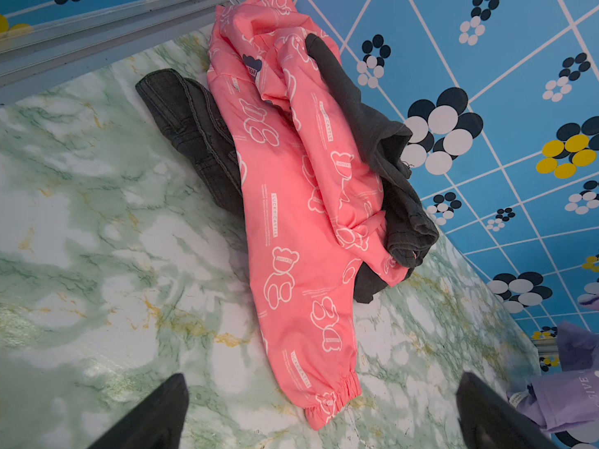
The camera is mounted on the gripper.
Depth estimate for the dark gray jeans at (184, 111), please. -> Around 29.4 centimeters
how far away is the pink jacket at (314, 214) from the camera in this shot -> Around 29.9 centimeters
